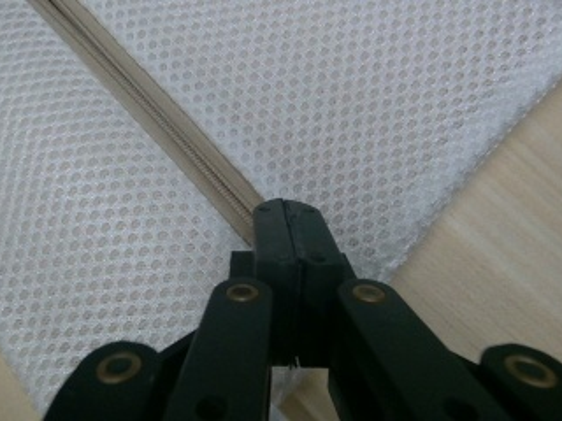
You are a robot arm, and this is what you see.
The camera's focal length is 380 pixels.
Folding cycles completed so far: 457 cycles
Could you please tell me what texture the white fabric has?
A mesh of small holes

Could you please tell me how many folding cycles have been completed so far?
So far, 457 cycles have been completed.

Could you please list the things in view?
Black gripper, white mesh fabric, zipper, wood-look surface

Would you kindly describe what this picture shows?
A black robotic gripper is positioned over a white mesh fabric item with a beige zipper, lying on a light wood-look surface.

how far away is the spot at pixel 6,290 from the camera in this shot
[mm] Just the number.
109

